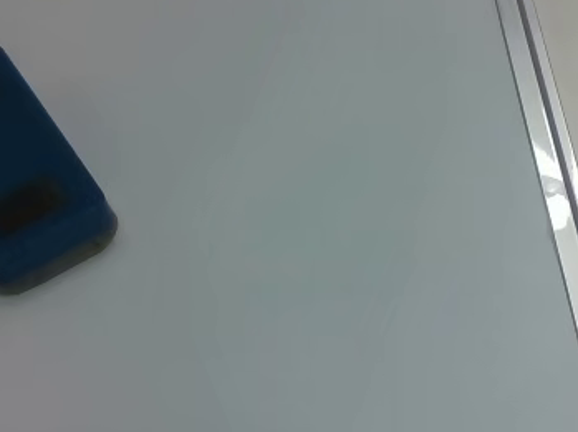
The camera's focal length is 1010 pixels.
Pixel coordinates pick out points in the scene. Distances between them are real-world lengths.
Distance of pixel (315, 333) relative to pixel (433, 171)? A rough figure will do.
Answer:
9 cm
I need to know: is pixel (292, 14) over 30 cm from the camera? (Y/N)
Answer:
Y
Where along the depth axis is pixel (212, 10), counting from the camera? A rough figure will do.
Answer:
49 cm
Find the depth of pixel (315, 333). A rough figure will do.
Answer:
40 cm
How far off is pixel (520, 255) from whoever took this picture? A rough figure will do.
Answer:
41 cm
